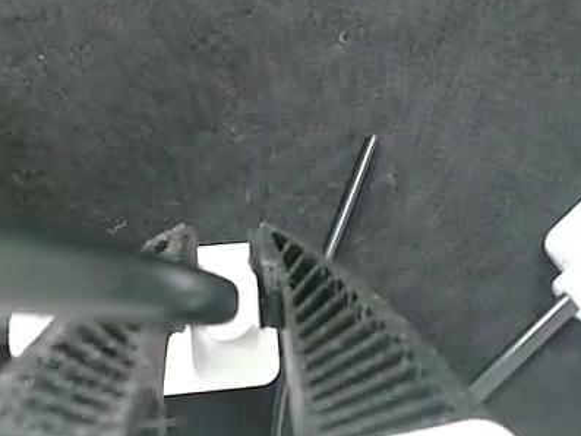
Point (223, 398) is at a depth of 0.158 m.
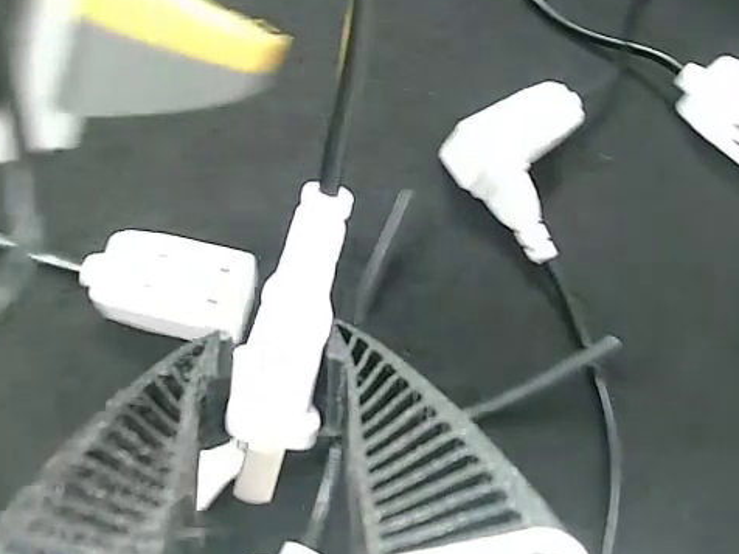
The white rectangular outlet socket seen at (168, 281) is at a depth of 0.229 m.
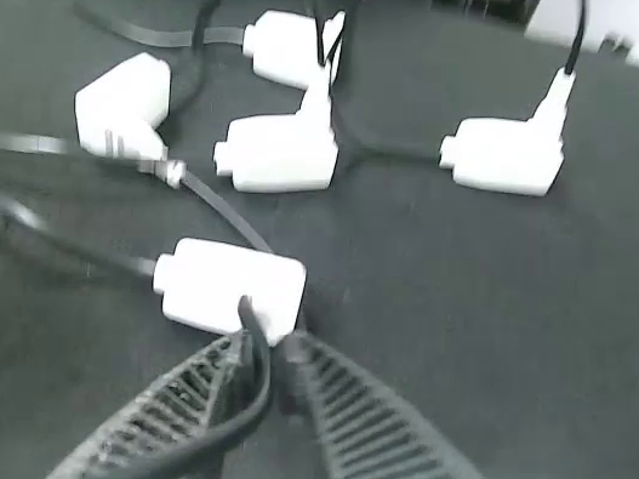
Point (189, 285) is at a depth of 0.194 m.
